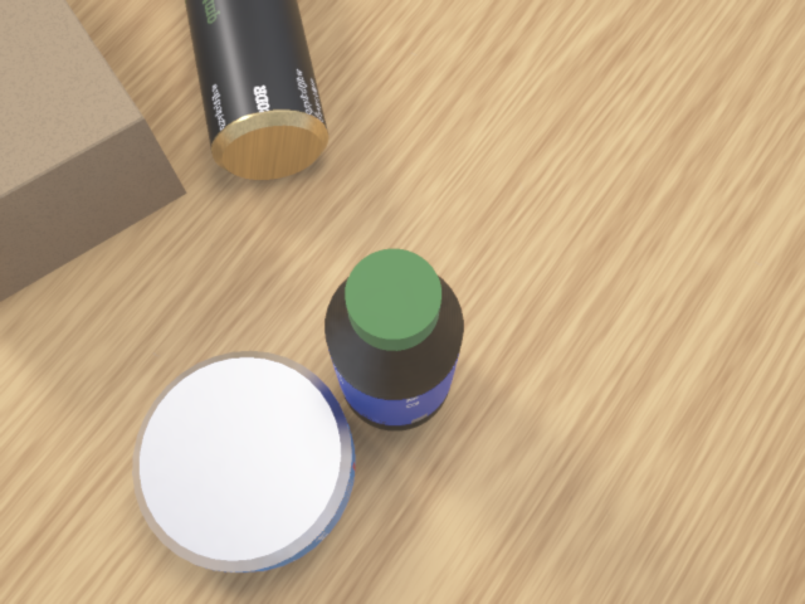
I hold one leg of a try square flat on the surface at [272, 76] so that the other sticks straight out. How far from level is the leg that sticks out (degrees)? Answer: 73
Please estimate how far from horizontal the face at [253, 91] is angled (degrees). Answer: 3
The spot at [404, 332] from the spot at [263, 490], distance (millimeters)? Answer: 99
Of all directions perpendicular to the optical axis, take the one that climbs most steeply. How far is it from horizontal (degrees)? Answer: 19
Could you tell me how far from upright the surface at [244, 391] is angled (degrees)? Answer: 90
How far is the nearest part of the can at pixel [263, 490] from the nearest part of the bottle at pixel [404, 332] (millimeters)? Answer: 4
